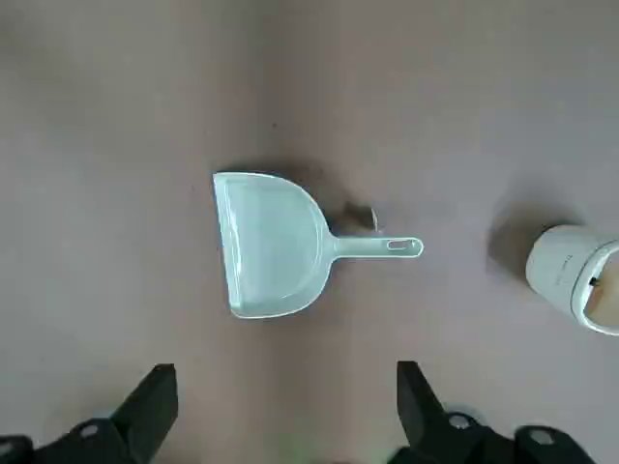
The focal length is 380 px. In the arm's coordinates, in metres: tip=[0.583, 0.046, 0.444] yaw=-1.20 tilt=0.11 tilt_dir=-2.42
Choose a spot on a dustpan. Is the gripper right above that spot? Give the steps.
Dustpan: pixel (280, 246)
Going straight down, the gripper lands at: (294, 207)
Offset right in the image: about -0.024 m
Offset up in the image: about -0.064 m
Image right, in the arm's axes = (cos(yaw), sin(yaw)) = (cos(-1.20), sin(-1.20)) = (0.362, -0.932)
Image up, in the arm's axes = (-sin(yaw), cos(yaw)) = (0.932, 0.362)
Move = offset right * image right + offset up * image up = -0.024 * (0.362, -0.932) + (-0.064) * (0.932, 0.362) = (-0.068, -0.001) m
Goal = tip + move = (0.583, 0.046) + (-0.068, -0.001) = (0.515, 0.045) m
Length of the move = sqrt((-0.068)^2 + (-0.001)^2) = 0.068 m
Lined up (within 0.02 m)? 0.068 >= 0.02, so no
